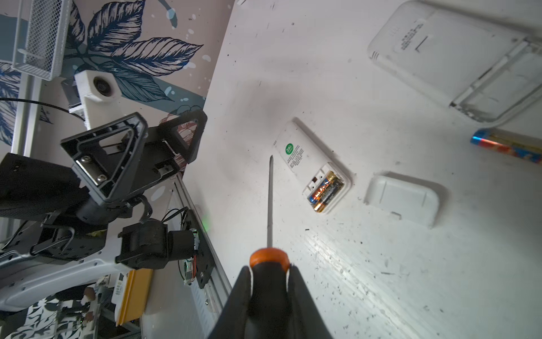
The orange-and-black screwdriver and the loose white battery cover: which of them is farther from the lens? Answer: Of the orange-and-black screwdriver and the loose white battery cover, the camera is farther from the loose white battery cover.
What's the minimum gripper opening that fits around the loose white battery cover, in millimeters? Answer: The span of the loose white battery cover from edge to edge is 30 millimetres.
